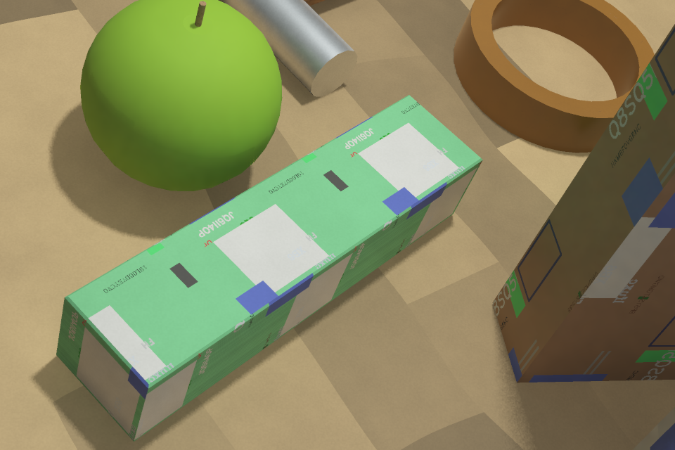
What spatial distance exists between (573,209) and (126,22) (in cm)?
17.5

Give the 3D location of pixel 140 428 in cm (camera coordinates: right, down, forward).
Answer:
(-6.5, 6.8, 37.8)

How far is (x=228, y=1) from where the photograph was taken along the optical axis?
51.8 centimetres

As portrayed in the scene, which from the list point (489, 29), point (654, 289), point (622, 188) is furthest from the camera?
point (489, 29)

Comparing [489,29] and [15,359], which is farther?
[489,29]

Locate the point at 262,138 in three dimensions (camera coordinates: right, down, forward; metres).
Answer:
(-0.028, -0.033, 0.429)

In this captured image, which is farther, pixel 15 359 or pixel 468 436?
pixel 468 436

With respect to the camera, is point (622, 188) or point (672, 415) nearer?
point (622, 188)

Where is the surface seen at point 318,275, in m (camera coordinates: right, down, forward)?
(-0.007, 0.018, 0.404)

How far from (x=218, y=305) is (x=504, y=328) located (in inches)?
5.06

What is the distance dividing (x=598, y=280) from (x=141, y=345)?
156 millimetres

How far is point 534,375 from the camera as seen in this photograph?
0.437 meters

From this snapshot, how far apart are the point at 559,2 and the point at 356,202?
0.681ft

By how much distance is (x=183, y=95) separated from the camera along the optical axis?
403 mm

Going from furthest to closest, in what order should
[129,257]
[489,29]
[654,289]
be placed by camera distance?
[489,29], [129,257], [654,289]

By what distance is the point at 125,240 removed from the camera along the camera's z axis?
43.3cm

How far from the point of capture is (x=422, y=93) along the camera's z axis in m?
0.531

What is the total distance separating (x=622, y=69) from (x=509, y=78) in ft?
0.267

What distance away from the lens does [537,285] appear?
0.426 meters

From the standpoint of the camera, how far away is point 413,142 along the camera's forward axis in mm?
454

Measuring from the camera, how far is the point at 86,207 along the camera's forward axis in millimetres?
438

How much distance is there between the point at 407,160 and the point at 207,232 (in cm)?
9.2

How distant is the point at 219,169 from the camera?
0.423m
